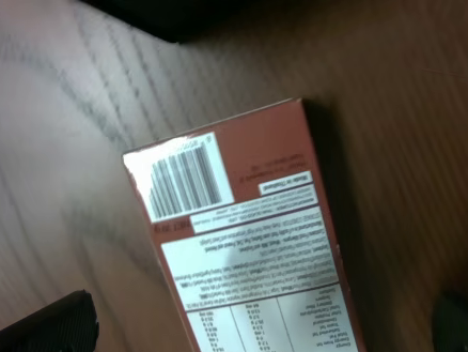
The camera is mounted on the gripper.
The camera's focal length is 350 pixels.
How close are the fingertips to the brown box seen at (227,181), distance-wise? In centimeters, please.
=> Approximately 6.0 centimeters.
